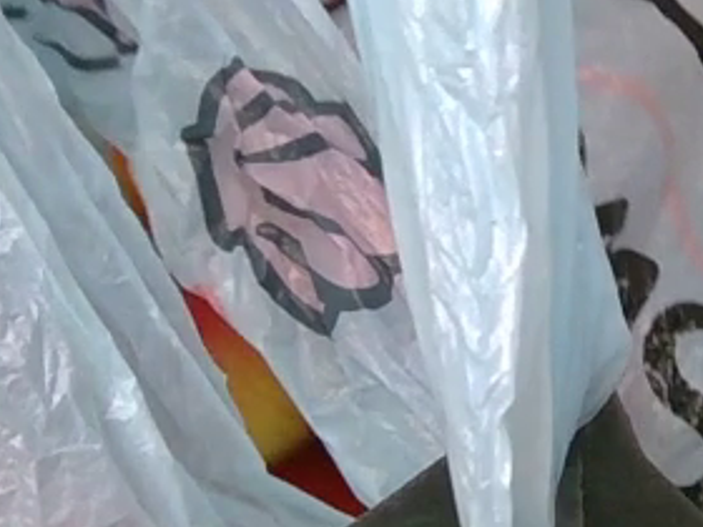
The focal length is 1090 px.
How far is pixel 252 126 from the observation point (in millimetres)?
170

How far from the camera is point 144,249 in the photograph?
171 mm

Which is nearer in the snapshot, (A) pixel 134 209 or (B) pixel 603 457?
(B) pixel 603 457

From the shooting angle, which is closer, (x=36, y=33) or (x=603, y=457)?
(x=603, y=457)

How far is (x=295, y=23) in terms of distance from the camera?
0.173 meters

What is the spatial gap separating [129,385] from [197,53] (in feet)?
0.166

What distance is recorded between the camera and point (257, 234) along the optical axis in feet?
0.543

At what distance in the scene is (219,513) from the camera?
16.5 centimetres

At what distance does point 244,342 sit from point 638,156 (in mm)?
67

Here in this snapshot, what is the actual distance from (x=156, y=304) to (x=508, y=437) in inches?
3.71

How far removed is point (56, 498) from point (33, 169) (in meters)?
0.048

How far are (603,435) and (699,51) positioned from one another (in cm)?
9.3

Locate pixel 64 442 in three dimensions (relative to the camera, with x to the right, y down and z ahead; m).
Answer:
(-0.040, 0.026, 0.169)

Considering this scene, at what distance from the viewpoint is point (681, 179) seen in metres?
0.169

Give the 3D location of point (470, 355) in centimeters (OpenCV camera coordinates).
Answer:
(0.9, 0.7, 8.3)

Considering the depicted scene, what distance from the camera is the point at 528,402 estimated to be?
0.277 ft

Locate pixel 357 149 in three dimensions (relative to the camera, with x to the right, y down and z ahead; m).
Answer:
(0.002, -0.017, 0.165)

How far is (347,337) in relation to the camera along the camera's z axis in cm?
15.9

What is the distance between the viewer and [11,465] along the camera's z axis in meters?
0.172

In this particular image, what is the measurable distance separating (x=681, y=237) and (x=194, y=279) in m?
0.074
